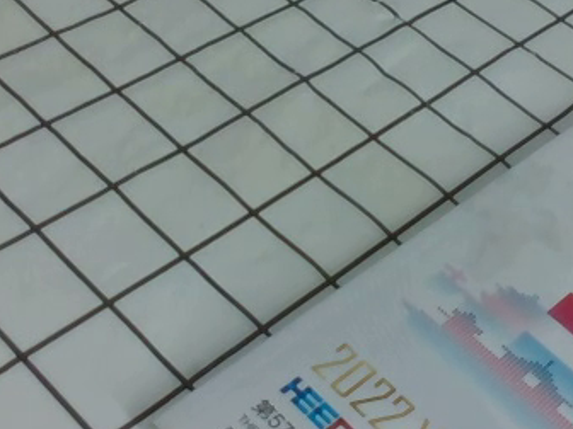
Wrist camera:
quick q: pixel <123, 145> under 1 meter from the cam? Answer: Yes
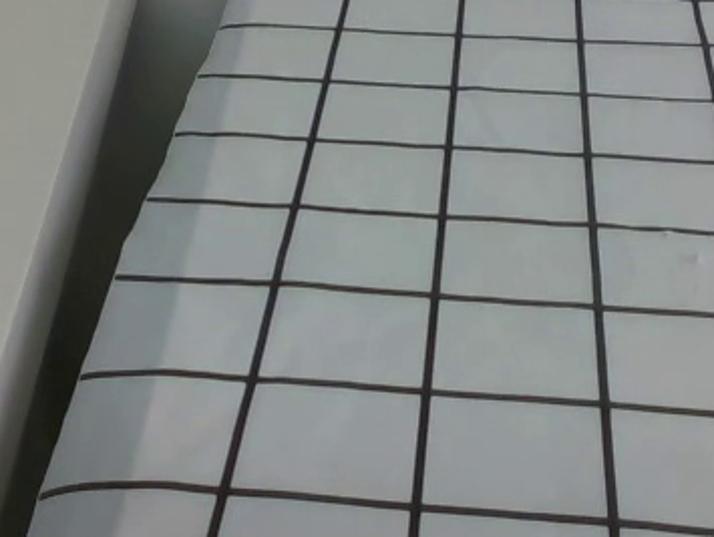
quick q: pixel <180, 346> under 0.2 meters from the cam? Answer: No
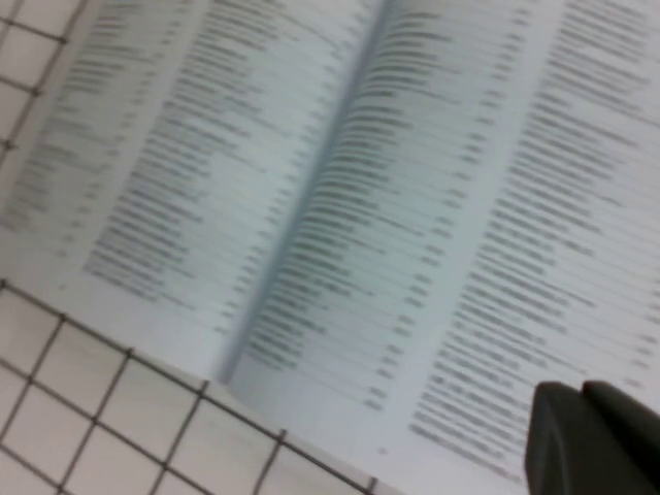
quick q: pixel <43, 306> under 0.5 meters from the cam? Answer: Yes
